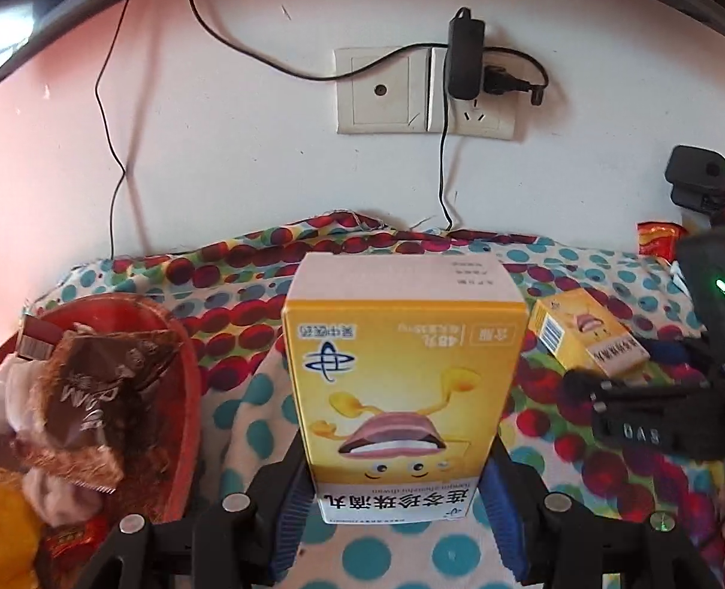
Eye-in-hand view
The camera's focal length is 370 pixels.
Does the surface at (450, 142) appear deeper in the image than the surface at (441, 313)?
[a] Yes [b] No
a
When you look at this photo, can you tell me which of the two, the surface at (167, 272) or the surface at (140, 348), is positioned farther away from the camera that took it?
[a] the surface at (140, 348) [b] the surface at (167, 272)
b
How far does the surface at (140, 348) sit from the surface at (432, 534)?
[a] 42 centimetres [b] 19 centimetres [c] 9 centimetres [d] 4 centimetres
b
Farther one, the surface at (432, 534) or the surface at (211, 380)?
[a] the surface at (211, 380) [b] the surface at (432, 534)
a
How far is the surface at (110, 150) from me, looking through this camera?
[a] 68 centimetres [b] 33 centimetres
b
